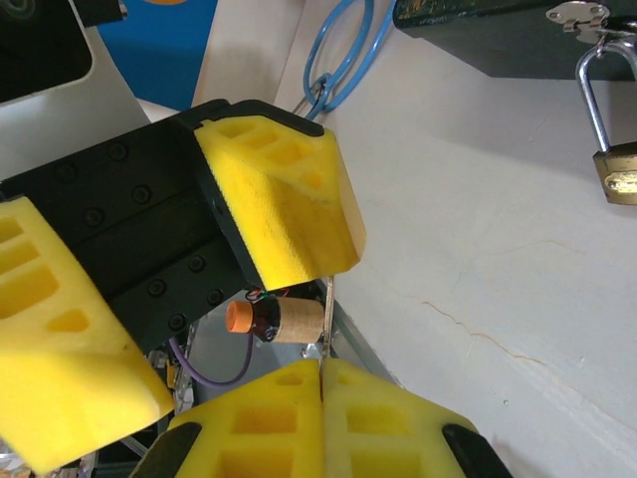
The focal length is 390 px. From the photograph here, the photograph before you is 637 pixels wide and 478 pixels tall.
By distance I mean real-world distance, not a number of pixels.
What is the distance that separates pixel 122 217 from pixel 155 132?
0.029 meters

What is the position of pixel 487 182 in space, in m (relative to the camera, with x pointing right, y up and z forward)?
(0.113, 0.037, 0.257)

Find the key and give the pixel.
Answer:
(325,318)

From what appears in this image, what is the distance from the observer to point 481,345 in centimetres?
24.0

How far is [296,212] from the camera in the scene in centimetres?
9.0

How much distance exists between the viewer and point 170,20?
623 mm

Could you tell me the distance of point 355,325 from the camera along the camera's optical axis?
358mm

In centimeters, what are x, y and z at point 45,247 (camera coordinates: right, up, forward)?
(-5.5, -0.2, 7.8)

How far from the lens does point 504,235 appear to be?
23.9 cm

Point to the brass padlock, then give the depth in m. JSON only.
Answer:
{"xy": [621, 181], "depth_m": 0.171}

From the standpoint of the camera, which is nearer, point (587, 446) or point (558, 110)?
point (587, 446)

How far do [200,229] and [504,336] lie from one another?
0.606 ft

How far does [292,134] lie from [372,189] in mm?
274

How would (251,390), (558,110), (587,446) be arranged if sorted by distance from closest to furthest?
(251,390)
(587,446)
(558,110)

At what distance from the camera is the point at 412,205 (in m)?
0.319

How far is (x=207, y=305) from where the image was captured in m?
0.144

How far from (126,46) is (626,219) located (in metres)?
0.690

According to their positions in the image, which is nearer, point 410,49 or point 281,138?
point 281,138

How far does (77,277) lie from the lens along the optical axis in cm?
7.2
